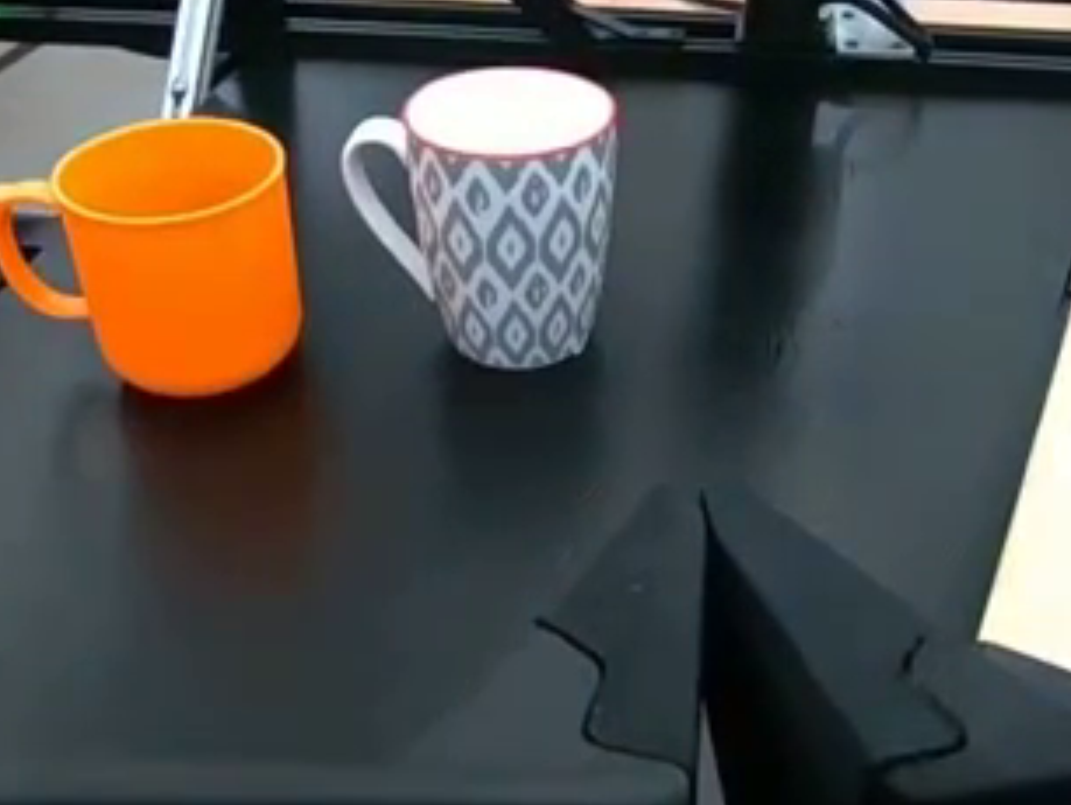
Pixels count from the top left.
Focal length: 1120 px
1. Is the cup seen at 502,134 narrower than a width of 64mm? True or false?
false
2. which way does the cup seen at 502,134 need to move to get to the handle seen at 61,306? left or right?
left
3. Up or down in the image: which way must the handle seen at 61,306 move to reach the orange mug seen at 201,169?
up
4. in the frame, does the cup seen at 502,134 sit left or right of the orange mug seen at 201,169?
right
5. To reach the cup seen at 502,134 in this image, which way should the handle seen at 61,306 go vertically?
up
